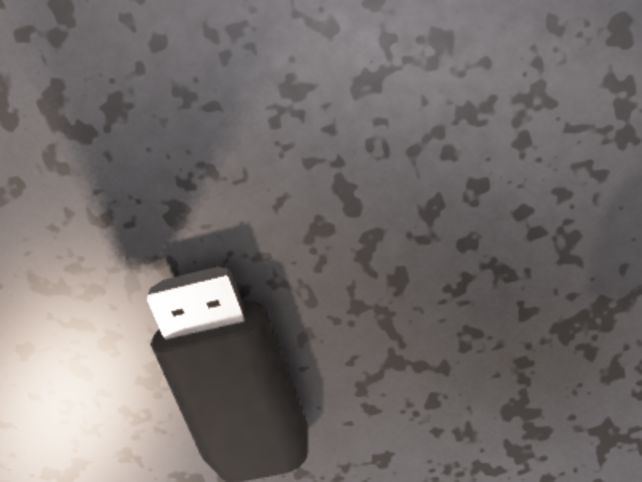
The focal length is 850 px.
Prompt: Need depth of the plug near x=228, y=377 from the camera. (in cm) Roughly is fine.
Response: 14

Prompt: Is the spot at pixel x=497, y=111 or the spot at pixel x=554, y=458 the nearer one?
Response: spot at pixel x=497, y=111

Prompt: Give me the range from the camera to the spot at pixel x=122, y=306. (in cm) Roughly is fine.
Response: 15

